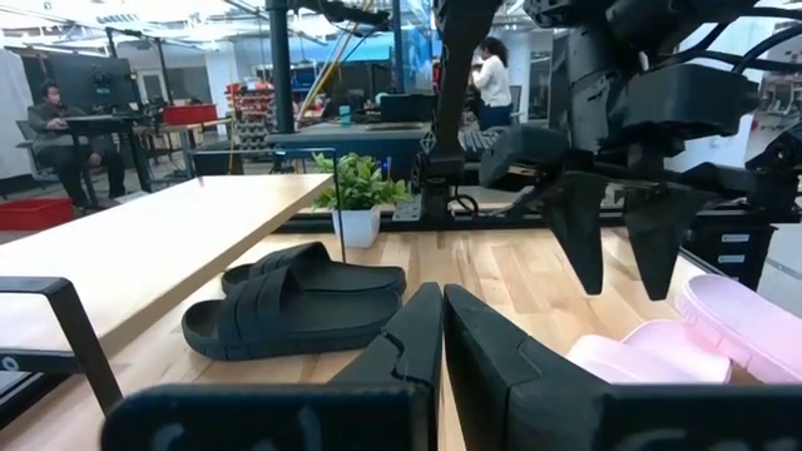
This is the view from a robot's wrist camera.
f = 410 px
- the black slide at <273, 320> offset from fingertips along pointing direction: 28 centimeters.
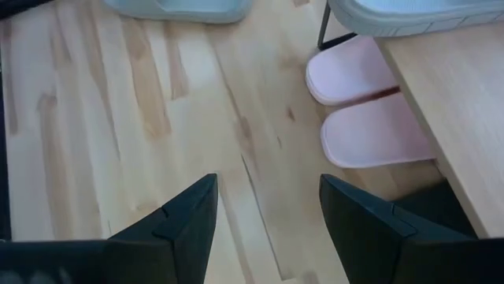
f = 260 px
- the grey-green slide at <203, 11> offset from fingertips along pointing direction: 34 centimeters.
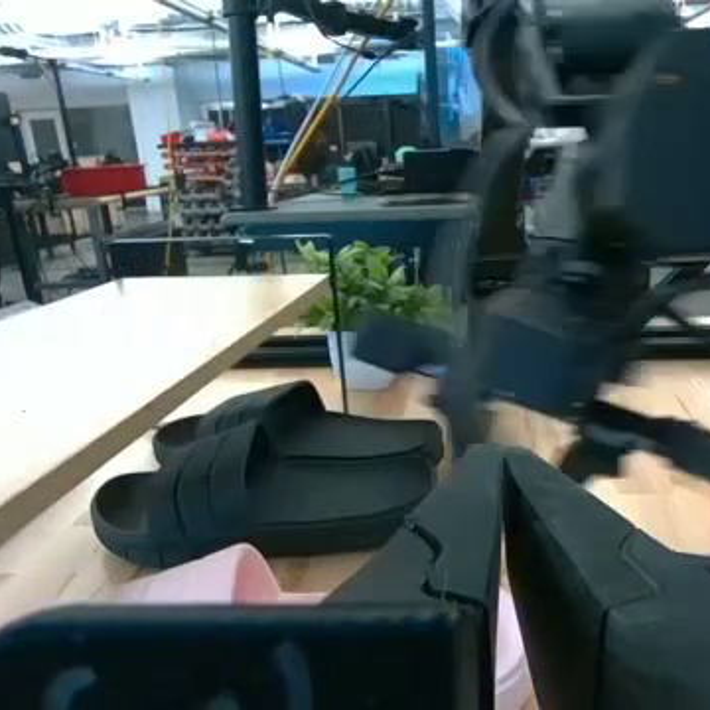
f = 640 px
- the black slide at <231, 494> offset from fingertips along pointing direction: 30 centimeters.
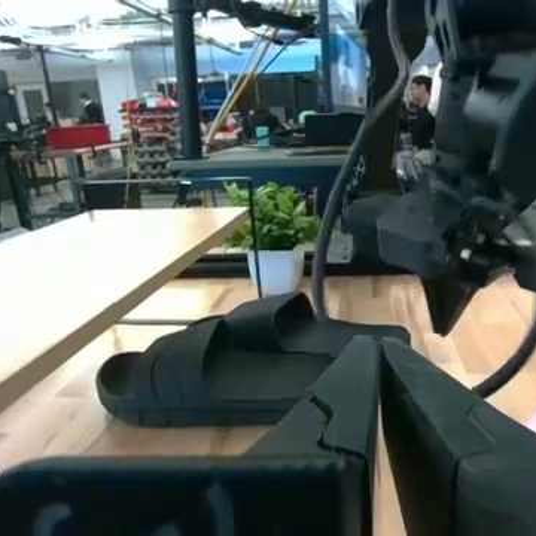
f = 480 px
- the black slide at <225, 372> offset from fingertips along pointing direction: 32 centimeters.
